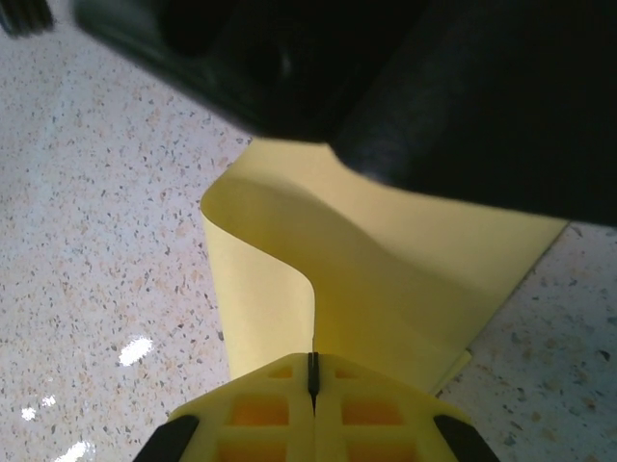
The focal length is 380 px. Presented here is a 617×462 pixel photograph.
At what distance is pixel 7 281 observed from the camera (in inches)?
9.52

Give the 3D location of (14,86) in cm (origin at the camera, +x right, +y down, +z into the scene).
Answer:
(-19.9, -10.1, 25.3)

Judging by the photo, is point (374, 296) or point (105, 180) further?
point (105, 180)

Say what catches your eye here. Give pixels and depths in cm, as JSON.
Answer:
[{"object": "sheet", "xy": [386, 279], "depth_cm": 11.9}]

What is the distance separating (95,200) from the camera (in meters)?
0.195

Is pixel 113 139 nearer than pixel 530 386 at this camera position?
No

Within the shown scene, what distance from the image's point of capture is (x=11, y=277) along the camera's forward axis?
0.240 metres

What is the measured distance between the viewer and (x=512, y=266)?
9.8 centimetres

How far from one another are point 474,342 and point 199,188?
0.382 ft

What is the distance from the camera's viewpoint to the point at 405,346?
0.373 feet

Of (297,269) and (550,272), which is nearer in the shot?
(550,272)

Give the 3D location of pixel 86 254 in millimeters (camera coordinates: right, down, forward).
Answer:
(-117, 10, 197)

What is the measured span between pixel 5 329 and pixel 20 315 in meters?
0.023

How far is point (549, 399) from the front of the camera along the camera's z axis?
0.298 feet

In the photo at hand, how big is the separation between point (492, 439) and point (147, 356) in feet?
0.457

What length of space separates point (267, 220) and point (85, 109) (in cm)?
14.0

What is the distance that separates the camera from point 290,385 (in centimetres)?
7.3

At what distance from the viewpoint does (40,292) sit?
22.0cm
